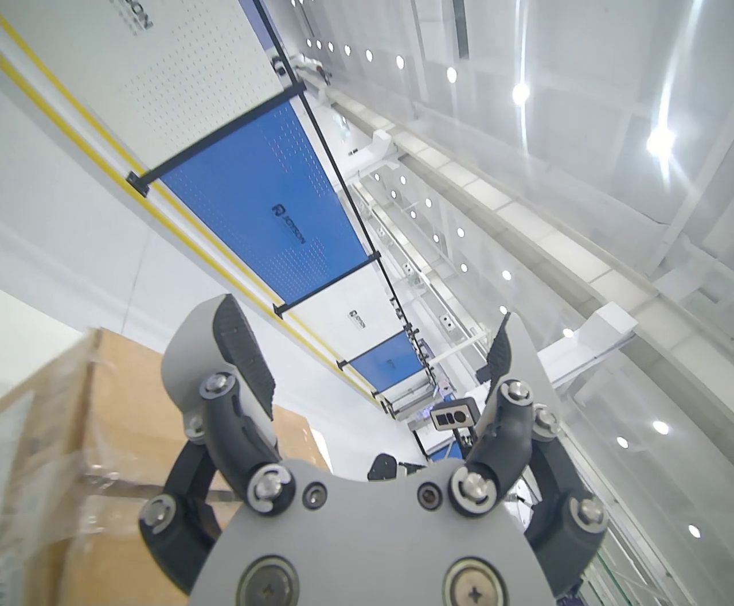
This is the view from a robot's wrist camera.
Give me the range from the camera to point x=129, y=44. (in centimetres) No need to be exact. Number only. 121
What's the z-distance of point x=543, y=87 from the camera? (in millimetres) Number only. 6428
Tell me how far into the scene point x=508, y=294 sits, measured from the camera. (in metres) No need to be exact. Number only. 9.49
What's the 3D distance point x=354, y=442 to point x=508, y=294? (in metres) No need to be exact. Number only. 8.38
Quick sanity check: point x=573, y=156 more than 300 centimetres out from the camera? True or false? True
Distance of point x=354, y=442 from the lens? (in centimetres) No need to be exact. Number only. 293
